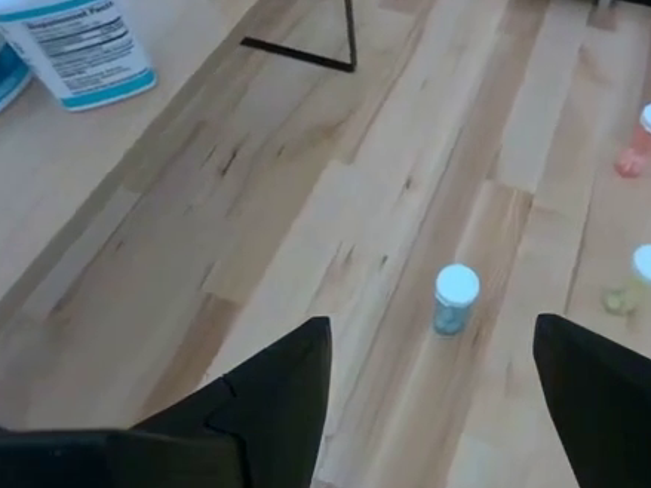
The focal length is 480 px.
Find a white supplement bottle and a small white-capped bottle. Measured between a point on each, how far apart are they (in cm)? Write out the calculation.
White supplement bottle: at (60, 20), depth ≈ 20.6 cm
Small white-capped bottle: at (458, 281), depth ≈ 29.6 cm
Offset in the image plane ≈ 22.0 cm
Depth offset = 29.6 − 20.6 = 9.0 cm
Straight-line distance = √(offset in the image plane² + depth offset²) = √(22.0² + 9.0²) = 23.8 cm
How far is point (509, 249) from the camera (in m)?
0.38
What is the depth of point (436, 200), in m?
0.40
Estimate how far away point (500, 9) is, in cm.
52.4
